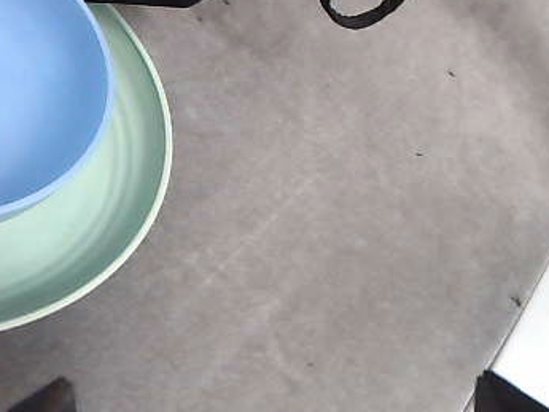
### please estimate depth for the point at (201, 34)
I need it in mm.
About 413 mm

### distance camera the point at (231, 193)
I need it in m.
About 0.378 m

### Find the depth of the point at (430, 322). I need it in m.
About 0.401 m

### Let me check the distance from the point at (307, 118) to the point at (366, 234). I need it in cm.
About 7.7 cm

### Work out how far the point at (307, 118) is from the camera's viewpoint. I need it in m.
About 0.424 m

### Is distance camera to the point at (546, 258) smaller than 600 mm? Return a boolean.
True

